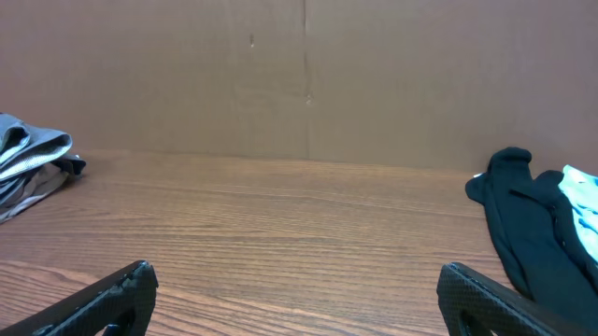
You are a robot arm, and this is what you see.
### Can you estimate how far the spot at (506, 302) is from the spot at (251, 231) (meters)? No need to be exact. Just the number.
0.38

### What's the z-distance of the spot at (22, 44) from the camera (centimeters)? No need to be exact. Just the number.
66

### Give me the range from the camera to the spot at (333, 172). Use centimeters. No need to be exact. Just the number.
60

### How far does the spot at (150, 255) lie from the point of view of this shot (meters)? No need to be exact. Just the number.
0.39

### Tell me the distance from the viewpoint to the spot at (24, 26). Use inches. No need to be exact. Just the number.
25

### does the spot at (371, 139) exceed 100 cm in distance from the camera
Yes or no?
No.

